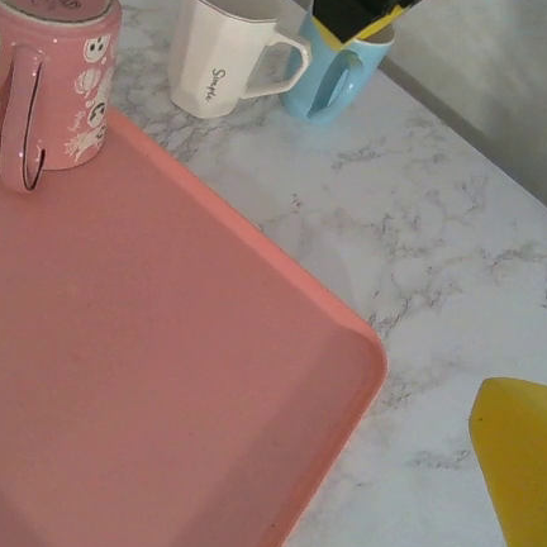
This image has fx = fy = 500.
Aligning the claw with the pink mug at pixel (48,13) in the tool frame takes 11cm left and 5cm up.
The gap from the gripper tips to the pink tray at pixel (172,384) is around 22cm.
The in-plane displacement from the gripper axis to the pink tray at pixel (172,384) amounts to 3cm left and 15cm down.
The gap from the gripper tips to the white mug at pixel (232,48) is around 35cm.
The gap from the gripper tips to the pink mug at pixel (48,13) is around 28cm.
